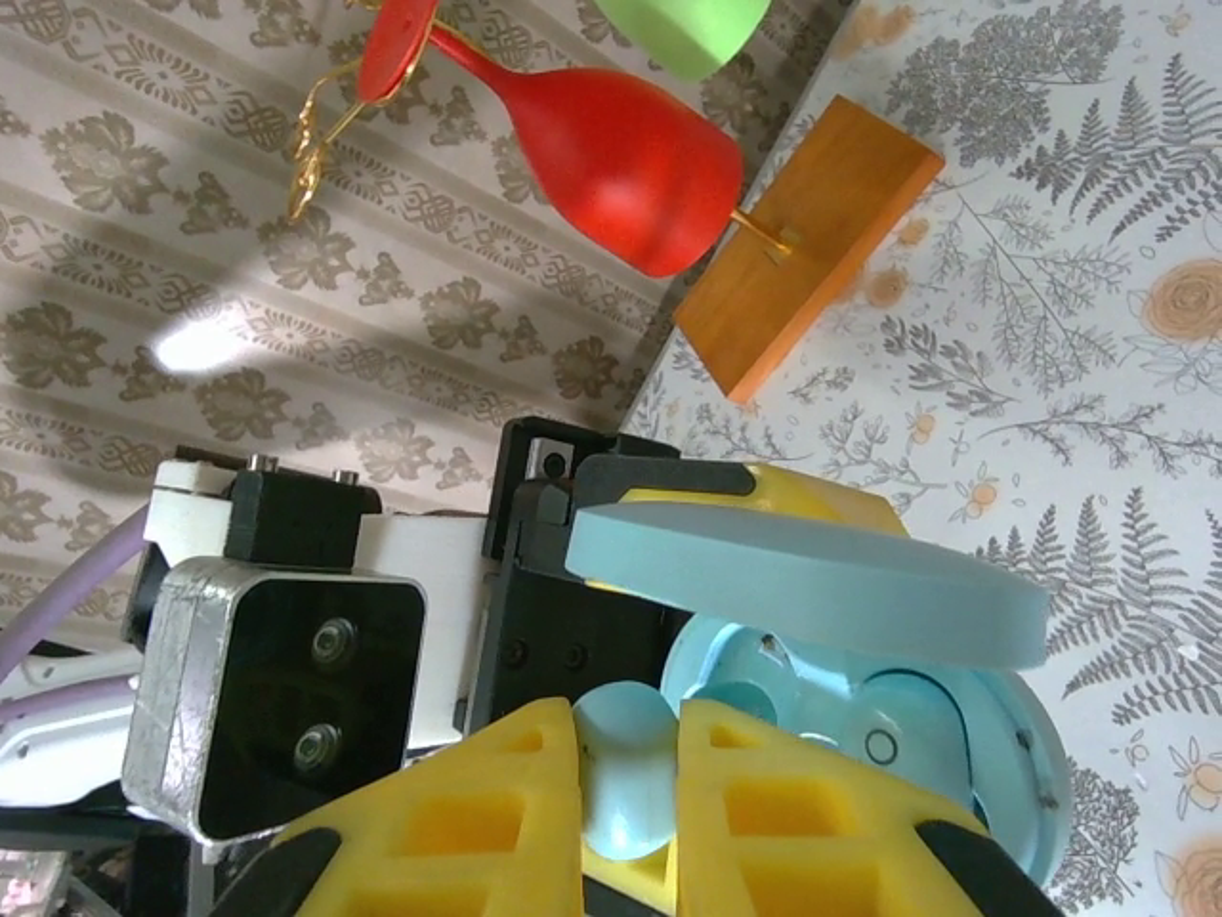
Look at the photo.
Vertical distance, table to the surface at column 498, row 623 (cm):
30.6
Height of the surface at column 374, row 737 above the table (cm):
32.9
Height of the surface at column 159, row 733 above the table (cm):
36.3
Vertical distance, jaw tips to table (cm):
32.1
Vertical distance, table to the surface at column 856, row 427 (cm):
0.0
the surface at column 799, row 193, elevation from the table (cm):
1.8
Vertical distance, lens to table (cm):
38.4
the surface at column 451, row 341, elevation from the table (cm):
15.4
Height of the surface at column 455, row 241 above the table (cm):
18.7
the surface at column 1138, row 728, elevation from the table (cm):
0.0
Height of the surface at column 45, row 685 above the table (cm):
37.1
